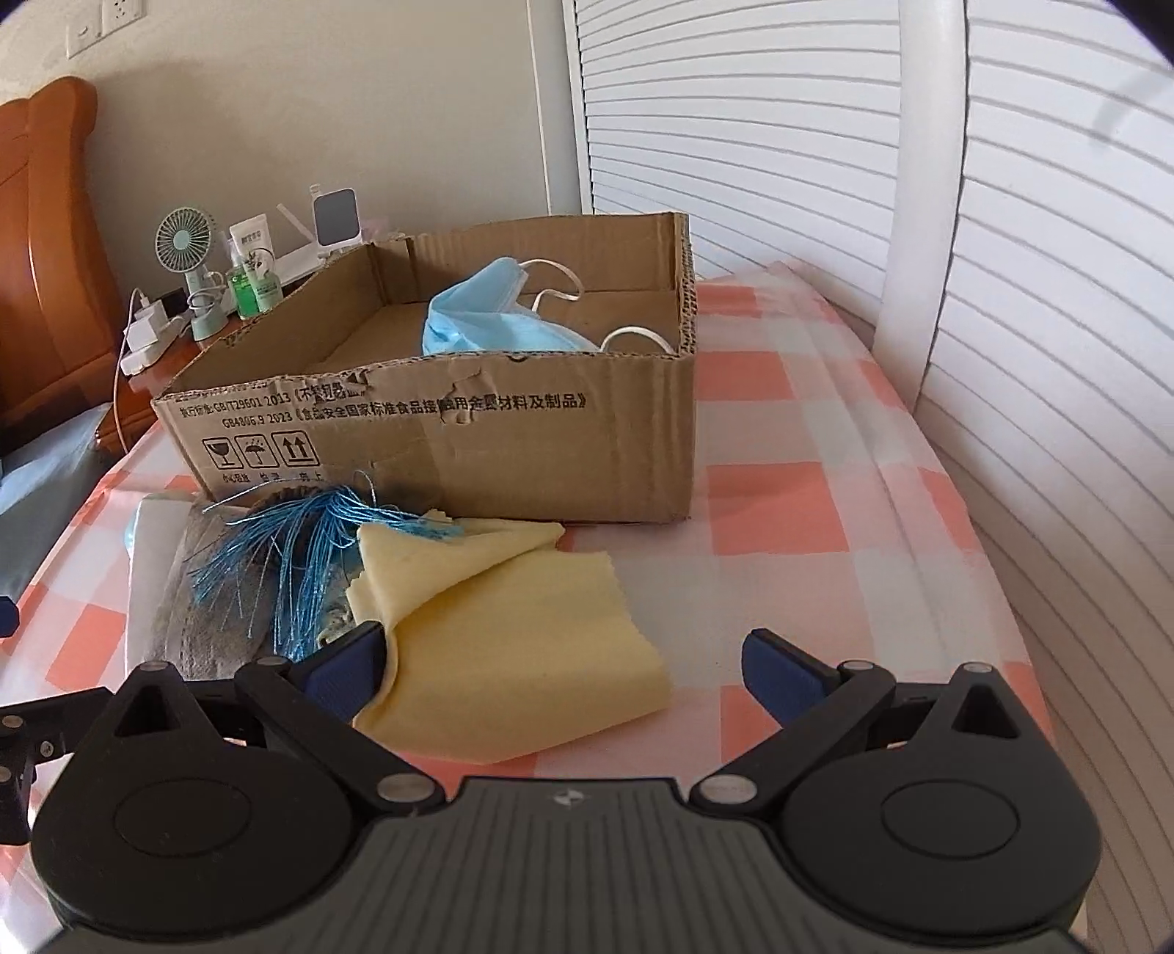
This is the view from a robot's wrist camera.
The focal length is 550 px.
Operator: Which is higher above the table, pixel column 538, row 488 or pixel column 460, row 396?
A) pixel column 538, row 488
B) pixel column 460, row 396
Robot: B)
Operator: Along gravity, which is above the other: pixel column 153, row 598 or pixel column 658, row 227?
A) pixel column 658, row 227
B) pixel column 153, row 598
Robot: A)
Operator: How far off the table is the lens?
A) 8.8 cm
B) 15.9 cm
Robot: B)
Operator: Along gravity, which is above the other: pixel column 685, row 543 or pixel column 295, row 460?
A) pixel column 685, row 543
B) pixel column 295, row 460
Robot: B)
